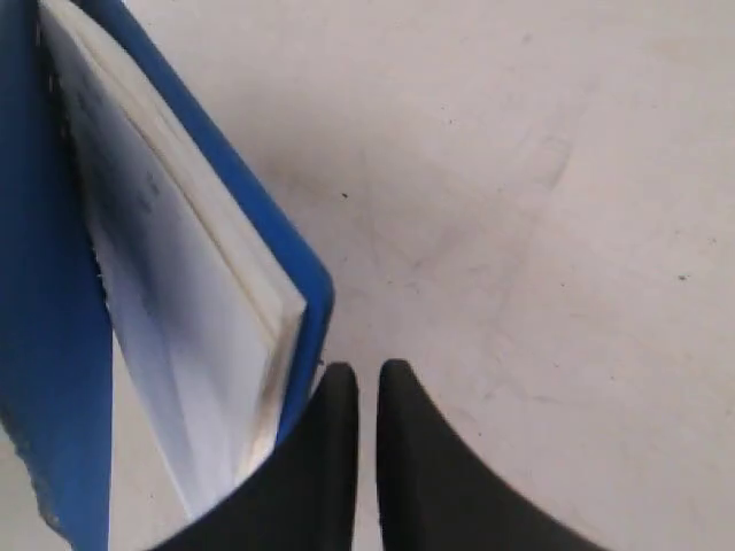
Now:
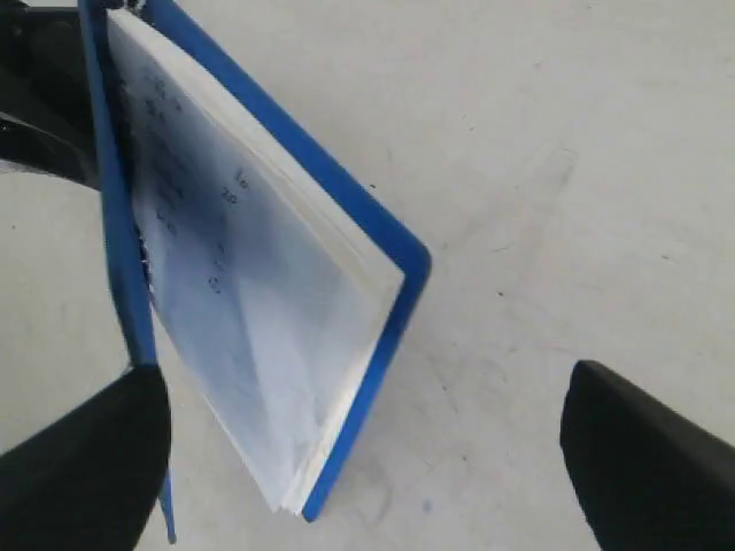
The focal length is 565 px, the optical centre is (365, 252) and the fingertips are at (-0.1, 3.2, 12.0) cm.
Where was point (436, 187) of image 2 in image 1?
[410, 194]
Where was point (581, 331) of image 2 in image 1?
[571, 373]
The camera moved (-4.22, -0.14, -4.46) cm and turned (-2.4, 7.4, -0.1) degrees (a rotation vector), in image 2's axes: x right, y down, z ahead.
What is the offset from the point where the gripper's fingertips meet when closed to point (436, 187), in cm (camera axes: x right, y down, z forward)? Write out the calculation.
Match in image 1: (410, 194)
Lens distortion: small
Corrected for the turn = (410, 194) rotated by (2.4, -7.4, 0.1) degrees = (337, 170)
Disparity in x = 337 − 436 = -99 px
Pixels from centre = 337 − 365 = -28 px
Depth = (focal length × move right − pixels from centre × move ahead) / disparity = (565 × (-4.22) − (-28) × (-4.46)) / (-99) = (-2384.3 − 124.88) / (-99) = -2509.18 / (-99) = 25.3 cm
Right of the camera = (x − centre x) × depth / focal length = (436 − 365) × 25.3 / 565 = 3.2 cm
Down from the camera = (y − centre y) × depth / focal length = (187 − 252) × 25.3 / 565 = -2.9 cm
From the fingertips = (right, down, depth) − fingertips = (3.2, -2.9, 25.3) − (-0.1, 3.2, 12.0) = (3.3, -6.1, 13.3) cm
Would closing now pinch that exact spot? no
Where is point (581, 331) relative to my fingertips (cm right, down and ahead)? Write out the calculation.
Match in image 1: (571, 373)
Lens distortion: small
Corrected for the turn = (571, 373) rotated by (2.4, -7.4, 0.1) degrees = (490, 345)
Disparity in x = 490 − 581 = -91 px
Pixels from centre = 490 − 365 = 125 px
Depth = (focal length × move right − pixels from centre × move ahead) / disparity = (565 × (-4.22) − 125 × (-4.46)) / (-91) = (-2384.3 − (-557.5)) / (-91) = -1826.8 / (-91) = 20.1 cm
Right of the camera = (x − centre x) × depth / focal length = (581 − 365) × 20.1 / 565 = 7.7 cm
Down from the camera = (y − centre y) × depth / focal length = (331 − 252) × 20.1 / 565 = 2.8 cm
From the fingertips = (right, down, depth) − fingertips = (7.7, 2.8, 20.1) − (-0.1, 3.2, 12.0) = (7.8, -0.4, 8.1) cm
Would closing now pinch that exact spot? no
